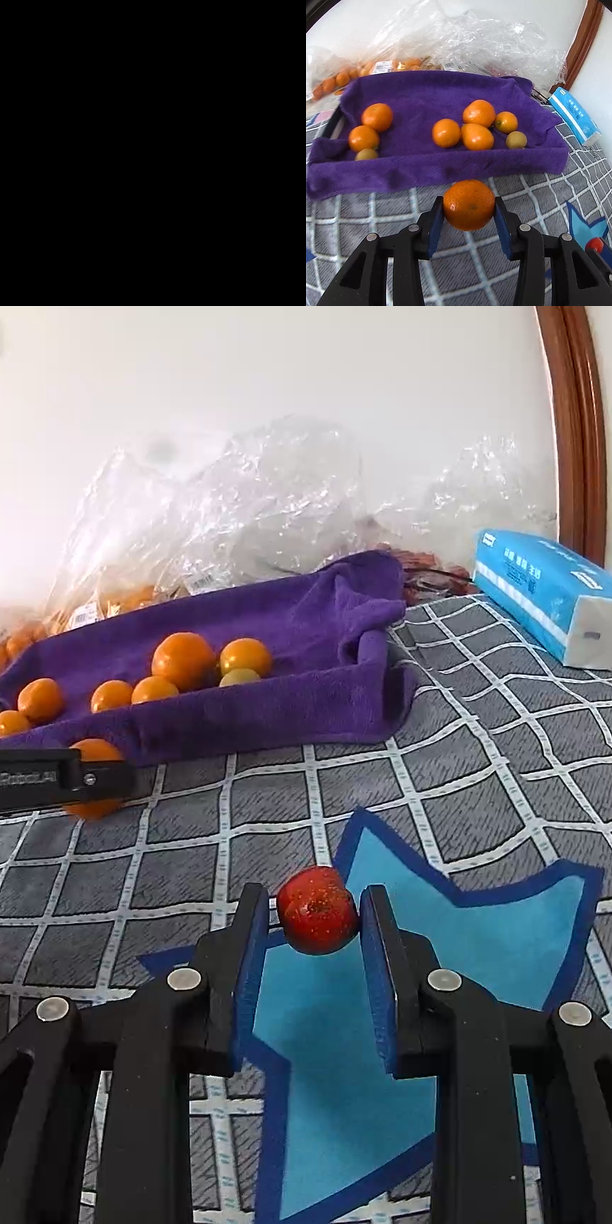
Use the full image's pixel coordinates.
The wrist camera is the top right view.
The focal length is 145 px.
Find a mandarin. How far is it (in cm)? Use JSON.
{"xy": [469, 205], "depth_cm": 9.7}
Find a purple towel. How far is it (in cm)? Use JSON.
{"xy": [429, 94], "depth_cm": 22.6}
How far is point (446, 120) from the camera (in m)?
0.153
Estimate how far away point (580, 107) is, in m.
0.251
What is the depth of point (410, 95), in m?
0.213
